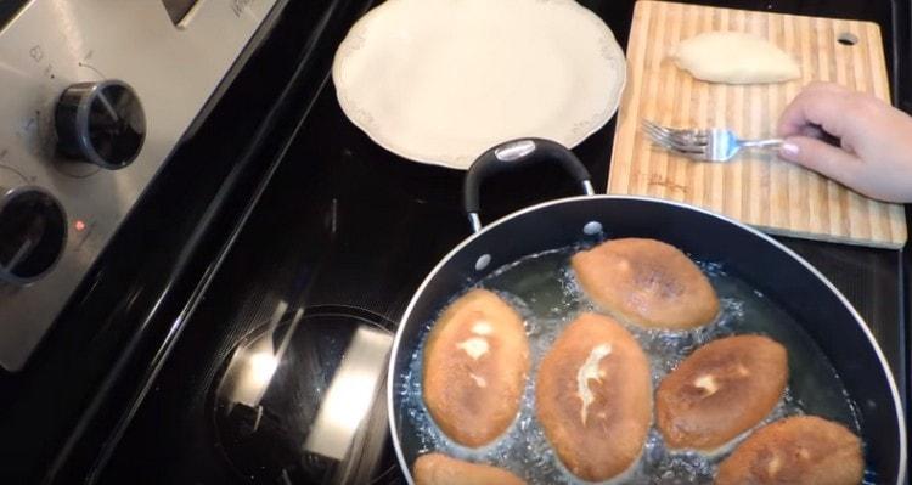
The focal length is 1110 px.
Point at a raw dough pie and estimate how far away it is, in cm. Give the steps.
Position in the image: (735, 58)
Edges: (673, 51), (800, 69)
Size in pixels = √((800 − 673)² + (69 − 51)²) = 128 px
Actual size ≈ 10.6 cm
Distance from the camera = focal length × actual size ÷ size in pixels = 1110 × 10.6 ÷ 128 = 91.9 cm
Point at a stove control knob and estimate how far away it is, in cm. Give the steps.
Position in the image: (100, 123)
Edges: (57, 105), (141, 141)
Size in pixels = √((141 − 57)² + (141 − 105)²) = 91 px
Actual size ≈ 5.3 cm
Distance from the camera = focal length × actual size ÷ size in pixels = 1110 × 5.3 ÷ 91 = 64.6 cm
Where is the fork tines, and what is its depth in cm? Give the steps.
Position in the image: (676, 137)
Edges: (643, 129), (705, 145)
Size in pixels = √((705 − 643)² + (145 − 129)²) = 64 px
Actual size ≈ 5.0 cm
Distance from the camera = focal length × actual size ÷ size in pixels = 1110 × 5.0 ÷ 64 = 86.7 cm
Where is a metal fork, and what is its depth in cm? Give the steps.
Position in the image: (704, 142)
Edges: (643, 130), (777, 148)
Size in pixels = √((777 − 643)² + (148 − 130)²) = 135 px
Actual size ≈ 10.5 cm
Distance from the camera = focal length × actual size ÷ size in pixels = 1110 × 10.5 ÷ 135 = 86.3 cm
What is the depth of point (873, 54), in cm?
93.5
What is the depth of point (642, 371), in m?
0.741
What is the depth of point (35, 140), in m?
0.638
